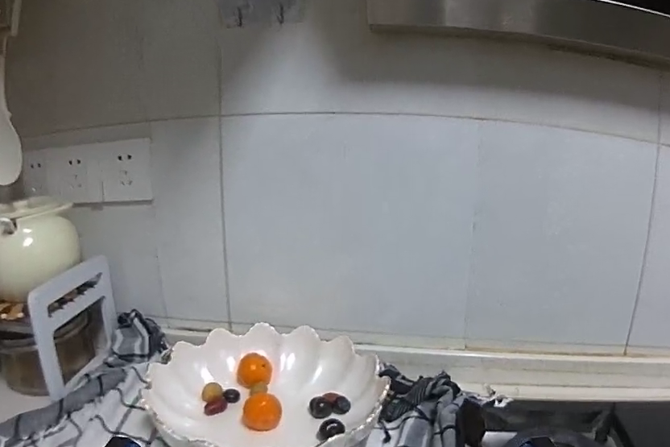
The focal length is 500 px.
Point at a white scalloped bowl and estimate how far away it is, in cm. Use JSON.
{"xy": [311, 363], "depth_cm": 66.0}
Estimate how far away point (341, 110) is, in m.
0.59
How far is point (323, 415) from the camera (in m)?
0.57
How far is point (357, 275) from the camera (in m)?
0.66
